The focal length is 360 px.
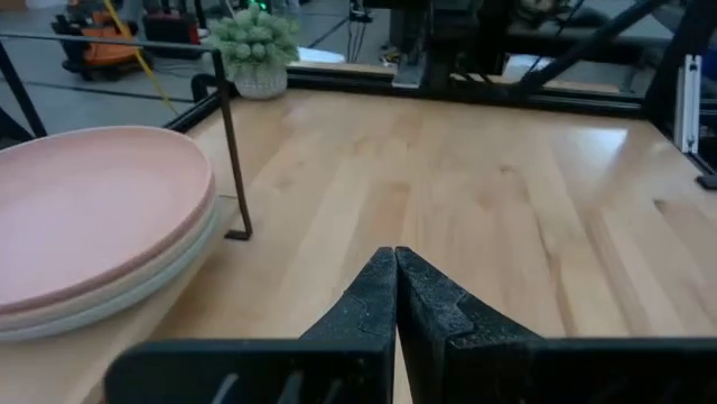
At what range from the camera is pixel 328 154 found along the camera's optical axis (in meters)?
0.49

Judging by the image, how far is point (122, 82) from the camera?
10.249 ft

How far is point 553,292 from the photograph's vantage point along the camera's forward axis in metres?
0.31

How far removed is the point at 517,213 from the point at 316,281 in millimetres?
227

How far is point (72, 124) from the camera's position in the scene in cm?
243.9

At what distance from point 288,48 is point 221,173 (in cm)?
27.7

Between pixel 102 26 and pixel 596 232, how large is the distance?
4.02 metres

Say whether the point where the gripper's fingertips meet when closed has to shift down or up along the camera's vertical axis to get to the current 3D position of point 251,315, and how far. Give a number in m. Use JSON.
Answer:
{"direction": "down", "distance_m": 0.068}

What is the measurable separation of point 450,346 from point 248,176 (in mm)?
421

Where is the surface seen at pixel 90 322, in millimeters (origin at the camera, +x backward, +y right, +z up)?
(-204, -154, -66)

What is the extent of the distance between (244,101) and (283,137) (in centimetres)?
15.8

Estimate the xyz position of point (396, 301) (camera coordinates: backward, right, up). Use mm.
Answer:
(-79, 8, -21)

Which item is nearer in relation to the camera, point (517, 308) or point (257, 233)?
point (517, 308)

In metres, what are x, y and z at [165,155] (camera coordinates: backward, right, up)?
(-0.312, -0.169, 0.043)

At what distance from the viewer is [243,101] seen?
2.065 ft

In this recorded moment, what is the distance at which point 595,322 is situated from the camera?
0.923 ft

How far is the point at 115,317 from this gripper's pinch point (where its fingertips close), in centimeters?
21.1

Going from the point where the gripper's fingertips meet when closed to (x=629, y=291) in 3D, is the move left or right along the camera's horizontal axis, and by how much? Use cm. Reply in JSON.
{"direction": "right", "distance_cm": 21.8}

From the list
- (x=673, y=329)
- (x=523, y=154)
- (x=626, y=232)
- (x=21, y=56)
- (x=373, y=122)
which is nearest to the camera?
(x=673, y=329)

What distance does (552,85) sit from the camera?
0.69 meters

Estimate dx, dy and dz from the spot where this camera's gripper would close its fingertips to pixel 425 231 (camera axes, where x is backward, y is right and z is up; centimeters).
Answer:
(-25.6, 5.4, -0.7)

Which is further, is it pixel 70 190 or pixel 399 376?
pixel 70 190

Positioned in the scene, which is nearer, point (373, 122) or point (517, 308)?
point (517, 308)

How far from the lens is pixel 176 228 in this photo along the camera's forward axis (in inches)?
9.15

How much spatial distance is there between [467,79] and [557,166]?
26.9 centimetres

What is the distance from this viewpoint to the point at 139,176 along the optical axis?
1.035 ft

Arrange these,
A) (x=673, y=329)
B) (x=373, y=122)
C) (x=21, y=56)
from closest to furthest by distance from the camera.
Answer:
(x=673, y=329), (x=373, y=122), (x=21, y=56)
